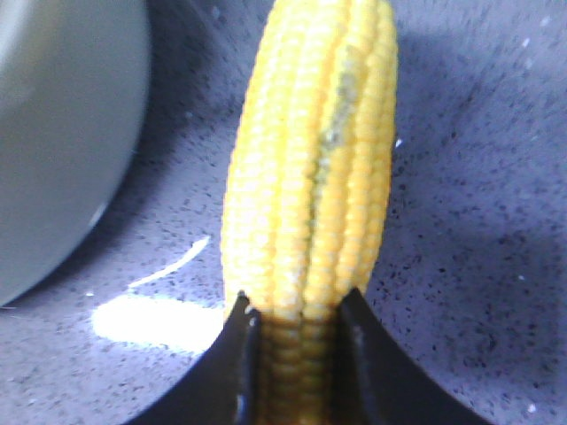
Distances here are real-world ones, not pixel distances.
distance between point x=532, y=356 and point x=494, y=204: 6.2 centimetres
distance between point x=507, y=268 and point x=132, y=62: 17.4 centimetres
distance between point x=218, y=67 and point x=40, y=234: 11.0 centimetres
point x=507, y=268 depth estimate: 17.9 centimetres
